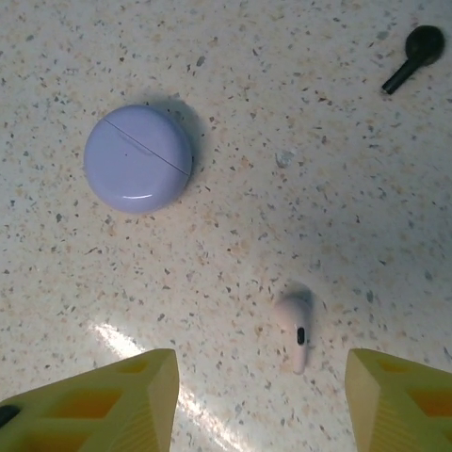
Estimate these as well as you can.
**Work out how much the end effector should move sideways and vertically to point at the closed lilac round case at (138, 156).
a) 5 centimetres to the right and 3 centimetres up
b) 5 centimetres to the left and 3 centimetres up
c) 5 centimetres to the right and 3 centimetres down
d) 5 centimetres to the left and 3 centimetres down**
b) 5 centimetres to the left and 3 centimetres up

**Report fingertip-to-pale pink earbud at (294, 330) range.
a) 3 centimetres
b) 7 centimetres
c) 5 centimetres**
b) 7 centimetres

**Tool tip moves 14 centimetres along its heading. Still short of the closed lilac round case afterwards?
a) Yes
b) No**
b) No

**How far does the black earbud at (414, 52) sit from the gripper fingertips?
a) 14 centimetres
b) 7 centimetres**
a) 14 centimetres

